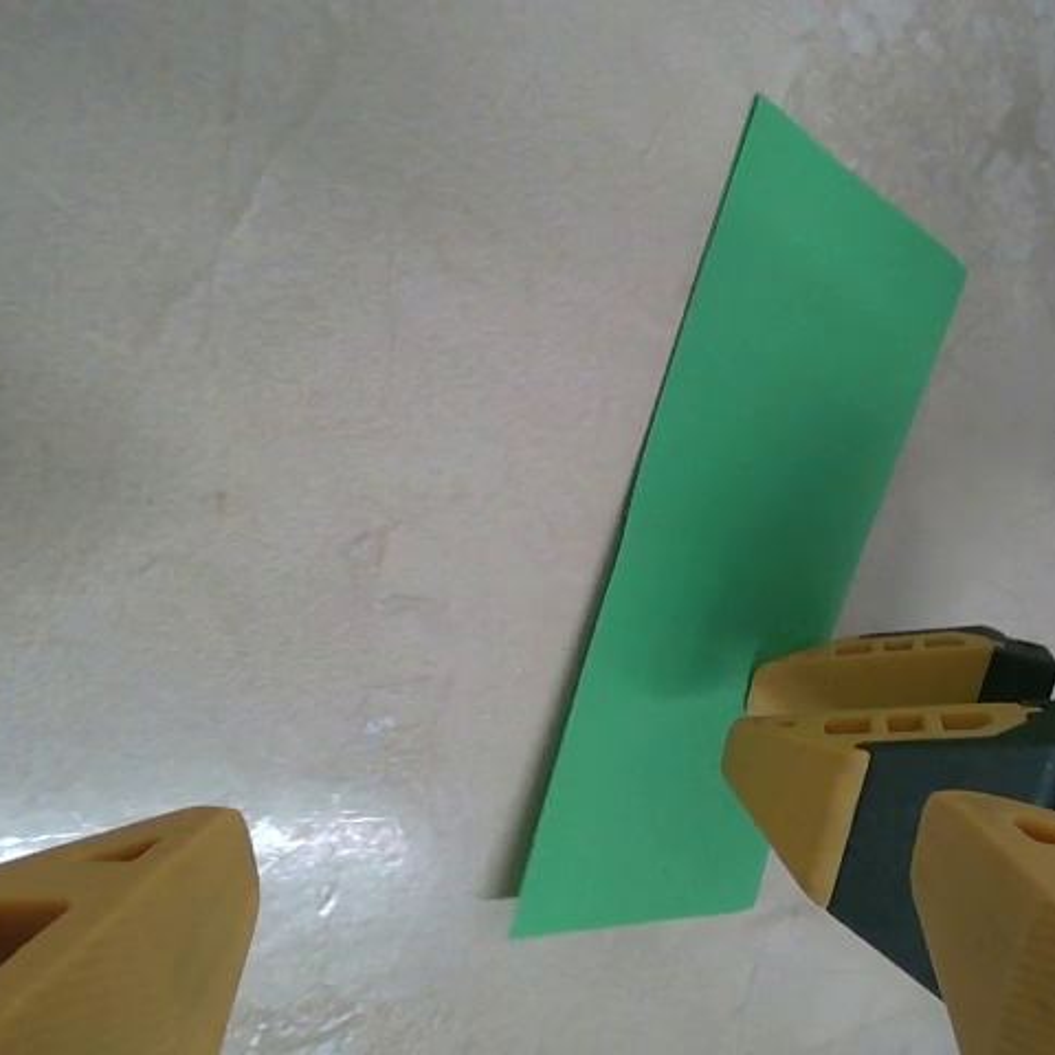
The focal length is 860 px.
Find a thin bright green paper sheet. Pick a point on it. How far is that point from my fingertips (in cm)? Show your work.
Where the fingertips would meet: at (576, 834), depth: about 9.4 cm
Thin bright green paper sheet: at (820, 308), depth: about 22.2 cm
Forward = object depth - fingertip depth = 22.2 - 9.4 = 12.8 cm
Right of the fingertips: about 6.5 cm
Down from the fingertips: about -9.0 cm
Straight-line distance = sqrt(forward^2 + right^2 + down^2) = sqrt(12.8^2 + 6.5^2 + (-9.0)^2) = 16.9 cm
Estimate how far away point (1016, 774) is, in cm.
16.0
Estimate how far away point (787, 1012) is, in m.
0.293
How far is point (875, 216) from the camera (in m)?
0.228
